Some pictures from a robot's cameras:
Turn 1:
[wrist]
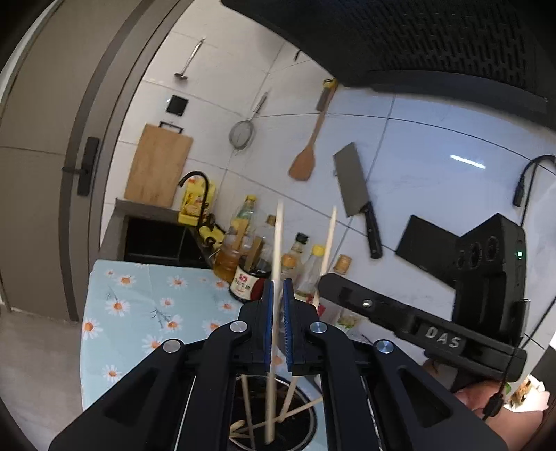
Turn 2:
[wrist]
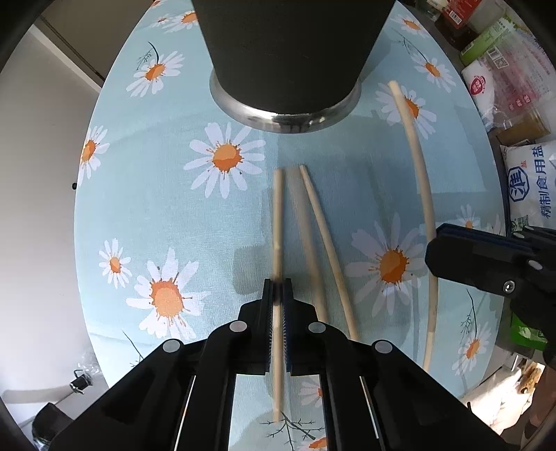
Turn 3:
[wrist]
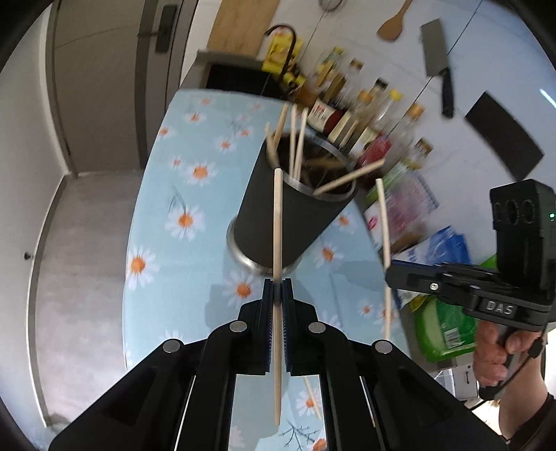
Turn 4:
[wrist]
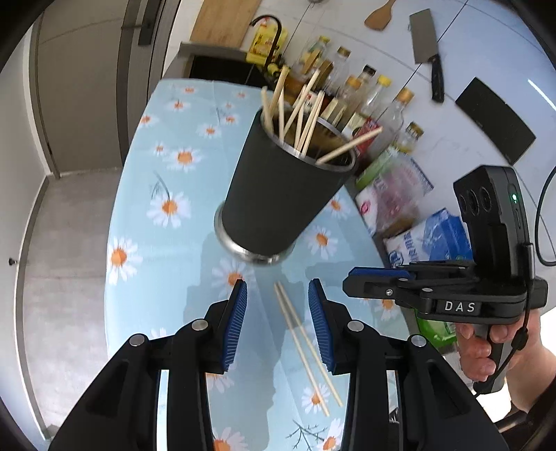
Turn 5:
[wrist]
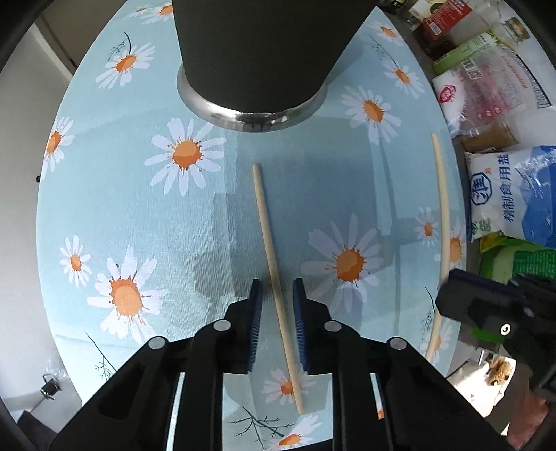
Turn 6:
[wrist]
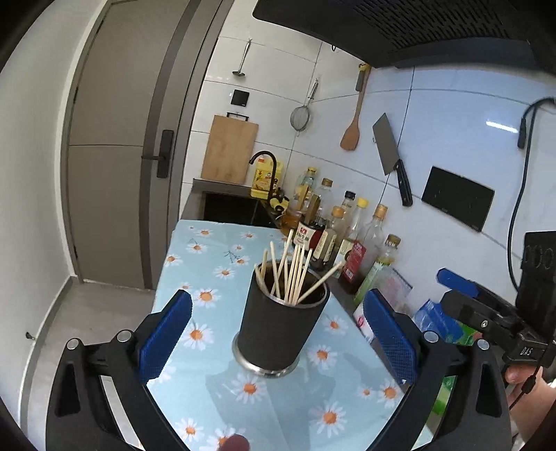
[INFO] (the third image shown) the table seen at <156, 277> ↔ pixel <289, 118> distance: 564 mm
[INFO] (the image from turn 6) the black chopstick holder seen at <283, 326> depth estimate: 246 mm
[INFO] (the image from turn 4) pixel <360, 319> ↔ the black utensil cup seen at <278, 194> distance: 229 mm
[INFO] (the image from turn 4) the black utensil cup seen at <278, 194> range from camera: 184 mm
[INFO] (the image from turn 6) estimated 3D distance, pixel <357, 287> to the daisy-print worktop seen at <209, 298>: 391 mm
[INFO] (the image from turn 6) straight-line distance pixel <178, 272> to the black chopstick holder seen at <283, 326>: 330 mm
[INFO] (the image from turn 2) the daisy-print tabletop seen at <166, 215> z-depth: 131 mm
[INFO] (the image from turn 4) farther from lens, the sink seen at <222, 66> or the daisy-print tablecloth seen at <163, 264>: The sink
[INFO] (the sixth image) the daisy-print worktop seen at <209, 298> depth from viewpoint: 422 mm
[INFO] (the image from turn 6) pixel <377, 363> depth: 344 mm
